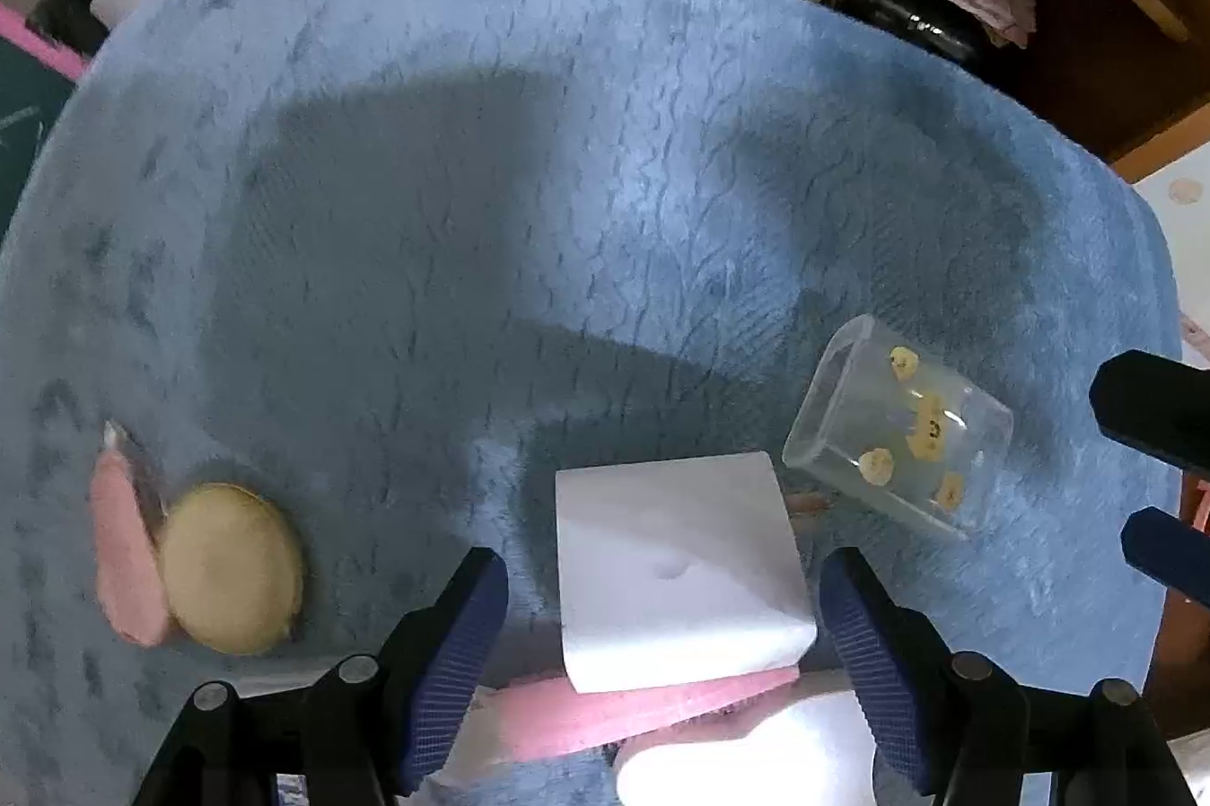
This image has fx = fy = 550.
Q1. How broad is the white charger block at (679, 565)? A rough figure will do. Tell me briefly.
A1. 2 in or so.

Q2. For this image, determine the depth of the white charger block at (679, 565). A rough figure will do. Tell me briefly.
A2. Its depth is about 4 in.

